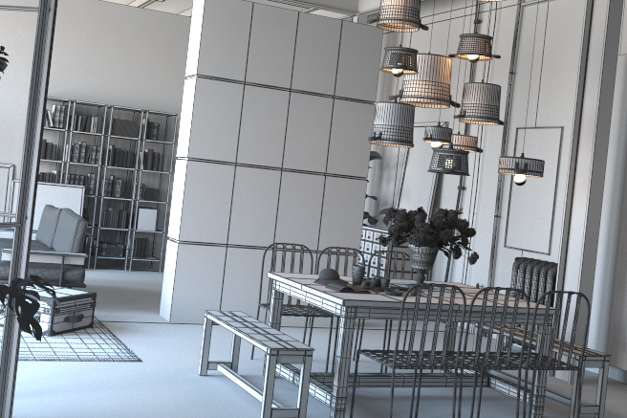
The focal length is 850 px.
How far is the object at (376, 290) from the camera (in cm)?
607.9
